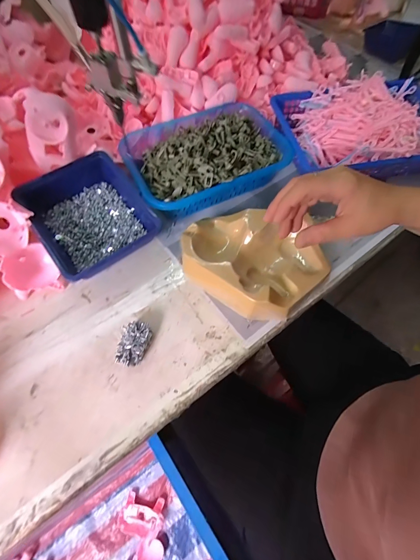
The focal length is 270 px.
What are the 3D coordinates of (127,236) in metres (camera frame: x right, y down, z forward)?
(-0.123, -0.064, 0.407)

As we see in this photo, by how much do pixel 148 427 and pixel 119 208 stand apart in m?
0.307

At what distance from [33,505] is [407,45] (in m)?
1.110

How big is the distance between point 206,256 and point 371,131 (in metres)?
0.346

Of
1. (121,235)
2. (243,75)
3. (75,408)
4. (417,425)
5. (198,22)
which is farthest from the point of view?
(243,75)

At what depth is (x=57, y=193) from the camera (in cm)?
40.2

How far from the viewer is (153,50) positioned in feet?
1.568

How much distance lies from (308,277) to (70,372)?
32.5cm

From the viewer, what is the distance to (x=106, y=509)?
0.813m

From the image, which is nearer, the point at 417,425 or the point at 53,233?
the point at 417,425

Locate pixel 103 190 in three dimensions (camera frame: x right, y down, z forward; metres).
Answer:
(-0.164, -0.138, 0.422)

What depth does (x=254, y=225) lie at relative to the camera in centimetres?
37.1

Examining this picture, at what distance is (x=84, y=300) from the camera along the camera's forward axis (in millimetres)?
380

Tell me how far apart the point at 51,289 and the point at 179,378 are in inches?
8.53

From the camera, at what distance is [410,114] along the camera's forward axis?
1.419 ft

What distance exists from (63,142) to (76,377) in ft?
1.003

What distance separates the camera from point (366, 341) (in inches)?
19.88

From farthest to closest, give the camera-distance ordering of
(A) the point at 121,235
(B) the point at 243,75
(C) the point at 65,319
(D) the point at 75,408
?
(B) the point at 243,75, (A) the point at 121,235, (C) the point at 65,319, (D) the point at 75,408

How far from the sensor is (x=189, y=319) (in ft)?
1.206

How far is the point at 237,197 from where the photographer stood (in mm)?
459

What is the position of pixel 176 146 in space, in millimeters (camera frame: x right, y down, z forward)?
(-51, -205, 419)

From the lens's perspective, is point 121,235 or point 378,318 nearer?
point 121,235

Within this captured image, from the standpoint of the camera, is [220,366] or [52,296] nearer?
[220,366]
